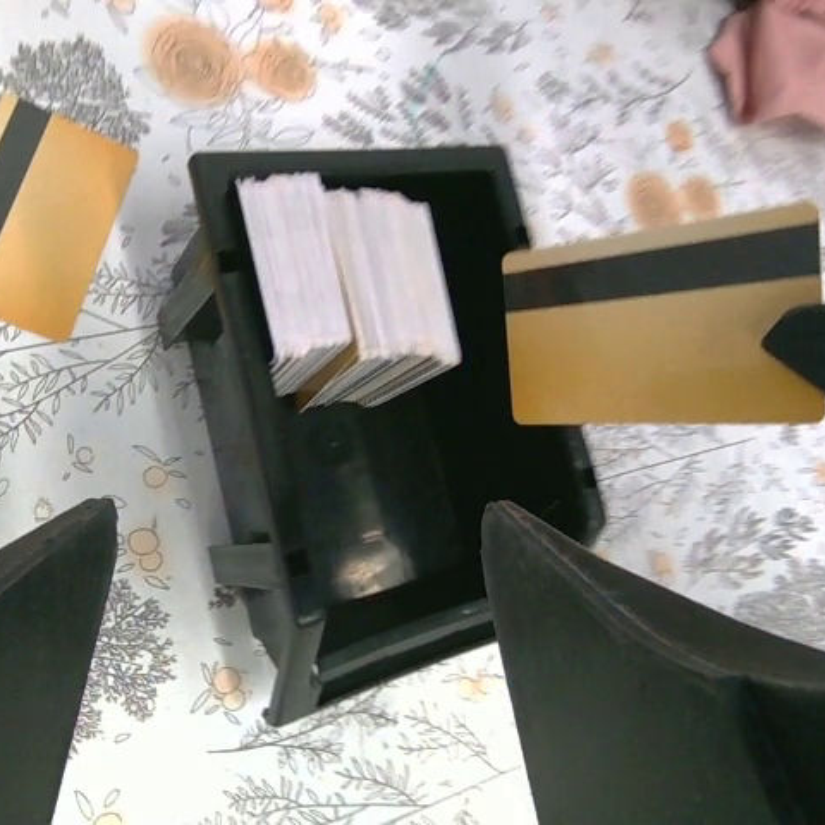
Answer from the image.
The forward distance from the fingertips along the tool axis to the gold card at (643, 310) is 7.0 centimetres.
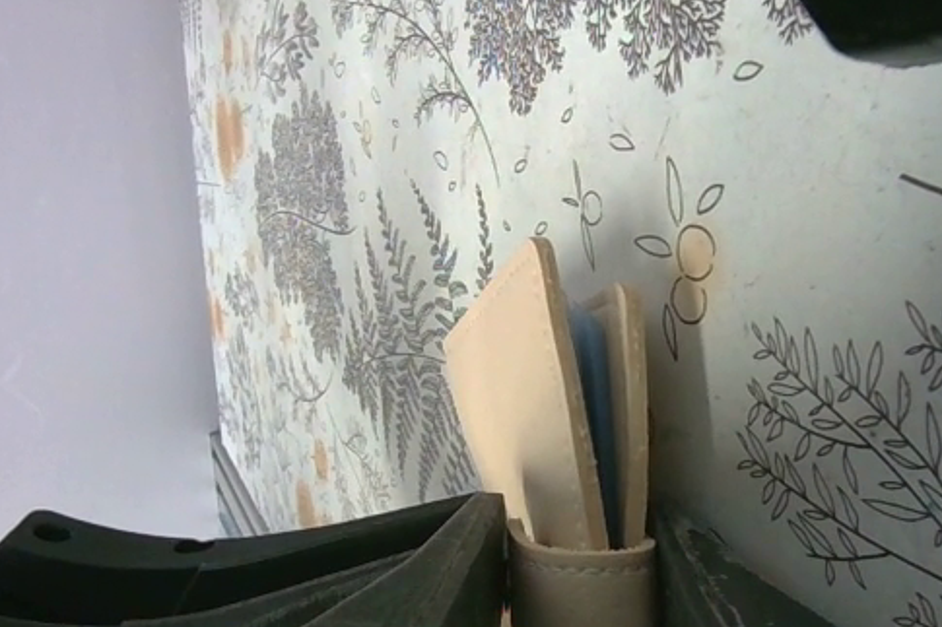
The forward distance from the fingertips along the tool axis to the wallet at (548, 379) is 0.9 centimetres.
